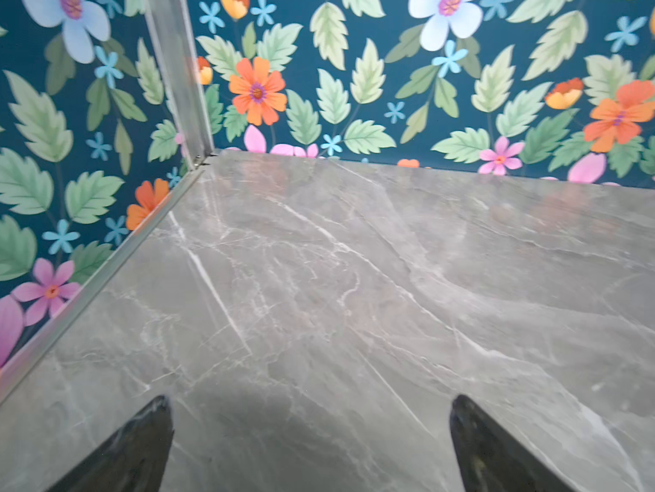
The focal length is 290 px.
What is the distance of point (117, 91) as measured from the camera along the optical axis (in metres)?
0.32

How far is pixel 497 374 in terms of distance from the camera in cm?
20.4

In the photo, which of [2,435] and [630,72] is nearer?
[2,435]

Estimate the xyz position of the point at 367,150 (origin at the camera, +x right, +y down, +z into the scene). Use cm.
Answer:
(6.1, -13.7, 44.4)

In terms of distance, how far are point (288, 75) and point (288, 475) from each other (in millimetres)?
424

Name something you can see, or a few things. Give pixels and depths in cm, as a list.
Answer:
- flowered wall (30, 121): 24.5 cm

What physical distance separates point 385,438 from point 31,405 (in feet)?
0.74

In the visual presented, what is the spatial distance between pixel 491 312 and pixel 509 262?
7.3 cm

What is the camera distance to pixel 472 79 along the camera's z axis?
0.37 m

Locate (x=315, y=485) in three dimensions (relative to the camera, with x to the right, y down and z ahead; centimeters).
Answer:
(-0.7, 12.2, 15.5)

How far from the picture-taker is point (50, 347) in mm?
211

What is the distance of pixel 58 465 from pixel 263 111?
16.53 inches

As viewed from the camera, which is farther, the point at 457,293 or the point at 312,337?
the point at 457,293

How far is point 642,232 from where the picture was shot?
33.6 cm

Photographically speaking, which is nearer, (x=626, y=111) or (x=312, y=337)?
(x=312, y=337)

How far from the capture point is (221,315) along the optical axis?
0.23 m

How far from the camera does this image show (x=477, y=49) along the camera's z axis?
35.6 cm

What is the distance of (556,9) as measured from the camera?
0.33 meters
